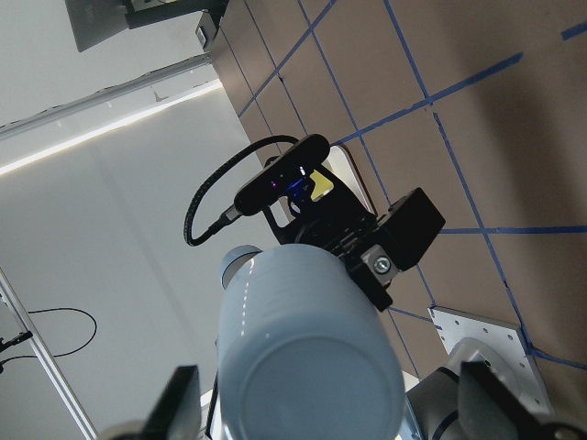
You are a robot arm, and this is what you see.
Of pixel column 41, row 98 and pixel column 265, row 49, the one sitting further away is pixel column 41, row 98.
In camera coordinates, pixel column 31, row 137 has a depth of 1725 millimeters.
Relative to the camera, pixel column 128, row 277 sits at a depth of 2027 millimeters.
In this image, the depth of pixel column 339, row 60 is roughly 854 millimeters.
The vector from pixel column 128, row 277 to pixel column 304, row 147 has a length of 1904 millimeters.
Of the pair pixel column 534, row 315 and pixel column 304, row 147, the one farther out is pixel column 534, row 315.
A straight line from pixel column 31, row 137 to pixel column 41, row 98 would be 184 millimeters long.
